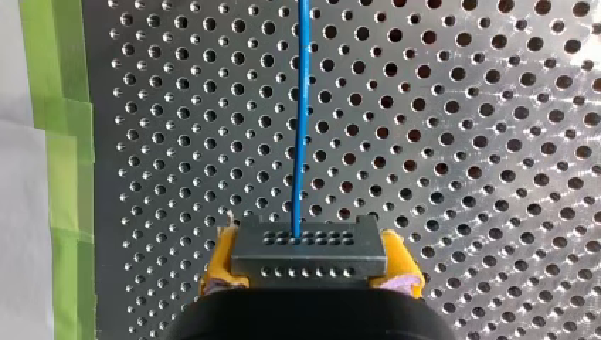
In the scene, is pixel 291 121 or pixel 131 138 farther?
pixel 131 138

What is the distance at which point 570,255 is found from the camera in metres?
0.281

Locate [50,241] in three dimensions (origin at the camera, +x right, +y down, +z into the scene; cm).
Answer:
(-21.2, 5.0, 36.0)

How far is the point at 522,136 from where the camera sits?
0.869ft

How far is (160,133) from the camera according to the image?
0.314m

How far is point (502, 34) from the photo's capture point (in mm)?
251

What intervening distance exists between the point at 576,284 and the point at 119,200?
33.2 centimetres

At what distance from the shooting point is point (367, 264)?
11.0 centimetres

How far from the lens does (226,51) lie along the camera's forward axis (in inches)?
11.20

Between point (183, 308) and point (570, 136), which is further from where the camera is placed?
point (183, 308)

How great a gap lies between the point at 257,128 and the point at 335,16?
0.089m

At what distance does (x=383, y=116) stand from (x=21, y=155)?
0.284 meters

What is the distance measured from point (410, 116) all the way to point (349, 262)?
0.184 meters

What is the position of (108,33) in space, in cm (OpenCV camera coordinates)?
(-13.4, -10.3, 29.7)

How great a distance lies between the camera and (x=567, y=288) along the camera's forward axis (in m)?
0.286

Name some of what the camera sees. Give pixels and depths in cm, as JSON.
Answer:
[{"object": "worktop", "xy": [481, 140], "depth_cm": 27.3}, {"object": "connector", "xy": [308, 244], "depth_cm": 11.6}]

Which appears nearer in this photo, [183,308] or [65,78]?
[65,78]

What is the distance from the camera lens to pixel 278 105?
290 mm
